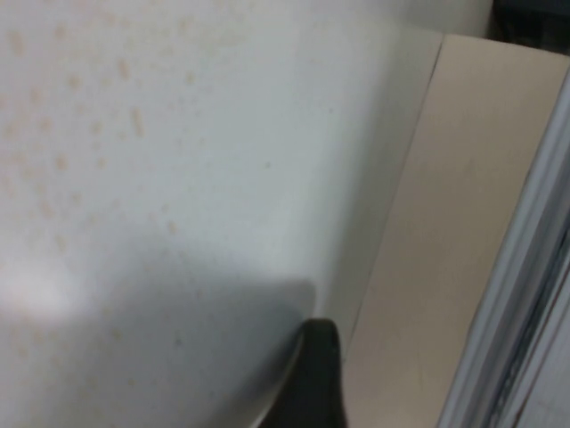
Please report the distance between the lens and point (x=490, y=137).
The estimated depth of point (x=490, y=137) from the camera is 0.14 m.

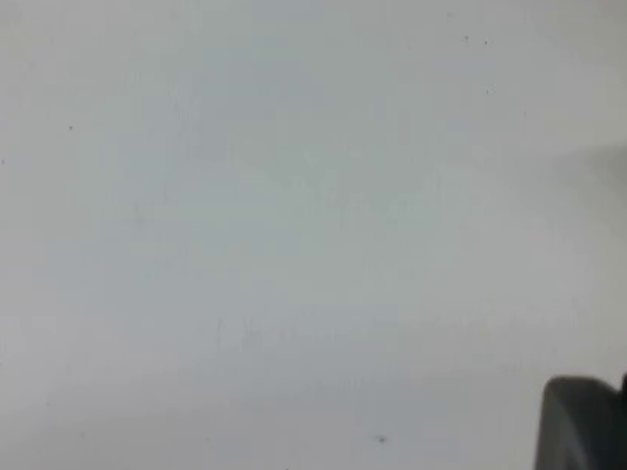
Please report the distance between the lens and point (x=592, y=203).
The estimated depth of point (x=592, y=203) from the camera is 0.39 m.

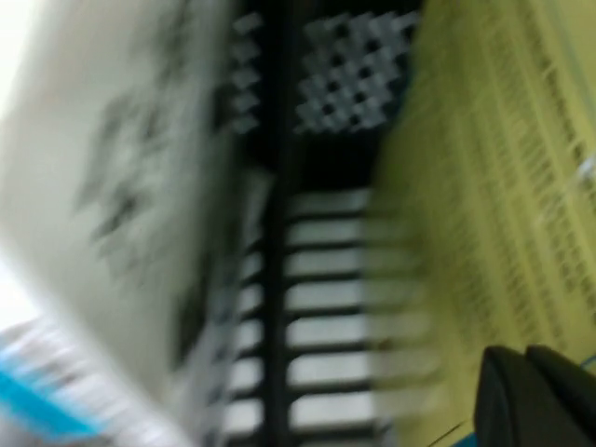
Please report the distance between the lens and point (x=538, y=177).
The estimated depth of point (x=538, y=177) from the camera is 0.18 m.

